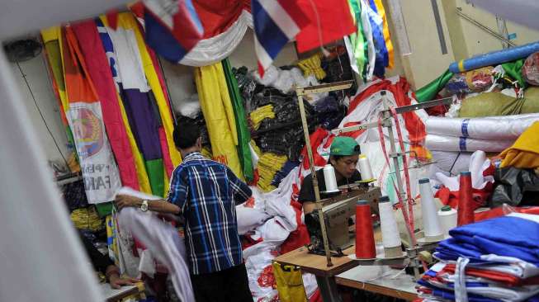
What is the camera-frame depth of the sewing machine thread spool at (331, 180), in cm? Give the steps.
Edge pixels: (328, 164), (332, 192)
Physical span parallel to the image plane ~ 16.7 cm
Span in pixels = sqrt((332 - 328)**2 + (192 - 164)**2) = 28 px
Focal length ~ 480 px
Depth = focal length * physical span / span in pixels = 480 * 16.7 / 28 = 286.3 cm
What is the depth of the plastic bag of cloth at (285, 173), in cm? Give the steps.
Edge pixels: (297, 160), (272, 185)
Physical span parallel to the image plane ~ 35.1 cm
Span in pixels = sqrt((297 - 272)**2 + (185 - 160)**2) = 35 px
Depth = focal length * physical span / span in pixels = 480 * 35.1 / 35 = 481.4 cm
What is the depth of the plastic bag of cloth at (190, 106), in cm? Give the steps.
Edge pixels: (192, 94), (192, 117)
Physical span parallel to the image plane ~ 22.5 cm
Span in pixels = 117 - 94 = 23 px
Depth = focal length * physical span / span in pixels = 480 * 22.5 / 23 = 469.6 cm
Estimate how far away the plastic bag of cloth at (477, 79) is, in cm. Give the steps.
Edge pixels: (464, 77), (493, 77)
Physical span parallel to the image plane ~ 24.2 cm
Span in pixels = 493 - 464 = 29 px
Depth = focal length * physical span / span in pixels = 480 * 24.2 / 29 = 400.6 cm
